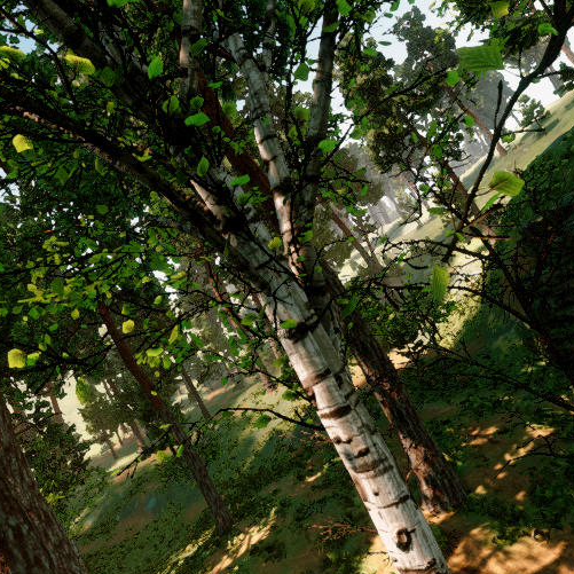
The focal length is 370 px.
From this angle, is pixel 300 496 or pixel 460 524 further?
pixel 300 496

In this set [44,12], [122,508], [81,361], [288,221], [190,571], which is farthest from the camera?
[122,508]

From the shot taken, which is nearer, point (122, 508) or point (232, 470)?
point (232, 470)

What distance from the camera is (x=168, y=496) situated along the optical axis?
2846 centimetres

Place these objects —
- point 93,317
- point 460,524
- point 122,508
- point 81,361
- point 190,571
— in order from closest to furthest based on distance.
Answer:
point 81,361
point 460,524
point 190,571
point 93,317
point 122,508

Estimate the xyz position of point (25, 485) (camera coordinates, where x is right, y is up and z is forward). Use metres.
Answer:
(-8.77, -6.64, 11.54)

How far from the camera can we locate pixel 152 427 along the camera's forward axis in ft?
99.7

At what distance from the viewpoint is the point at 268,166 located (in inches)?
206

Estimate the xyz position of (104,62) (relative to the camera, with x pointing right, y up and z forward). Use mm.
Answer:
(-1903, 2337, 3705)

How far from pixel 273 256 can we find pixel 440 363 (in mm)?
20797

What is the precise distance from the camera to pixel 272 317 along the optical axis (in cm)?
437

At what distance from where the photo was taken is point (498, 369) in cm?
1806

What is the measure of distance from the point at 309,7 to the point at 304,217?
2.43 meters

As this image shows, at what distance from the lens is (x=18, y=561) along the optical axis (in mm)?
5627

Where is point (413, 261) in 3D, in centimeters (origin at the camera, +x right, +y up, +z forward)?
(1923, 390, 5850)

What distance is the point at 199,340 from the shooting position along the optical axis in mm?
5662

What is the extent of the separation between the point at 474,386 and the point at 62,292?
17.9 meters

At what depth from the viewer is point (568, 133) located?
17.0m

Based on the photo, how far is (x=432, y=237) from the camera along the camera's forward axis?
63.6 m

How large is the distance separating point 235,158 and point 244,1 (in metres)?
8.34

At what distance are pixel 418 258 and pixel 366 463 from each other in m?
57.1

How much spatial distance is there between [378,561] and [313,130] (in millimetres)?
10747
